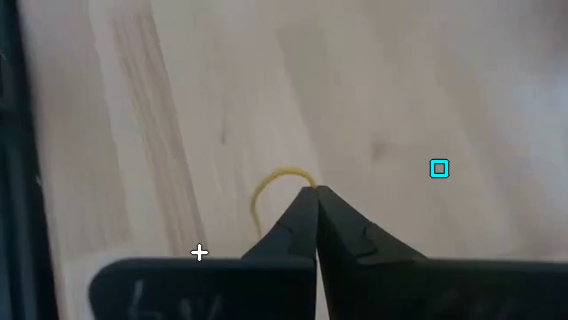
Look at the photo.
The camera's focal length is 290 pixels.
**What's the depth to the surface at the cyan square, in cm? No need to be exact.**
23 cm from the camera.

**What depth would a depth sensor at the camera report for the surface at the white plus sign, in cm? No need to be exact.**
The surface at the white plus sign sits about 19 cm away.

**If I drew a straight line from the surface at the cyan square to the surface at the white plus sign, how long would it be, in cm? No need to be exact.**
Around 20 cm, point to point.

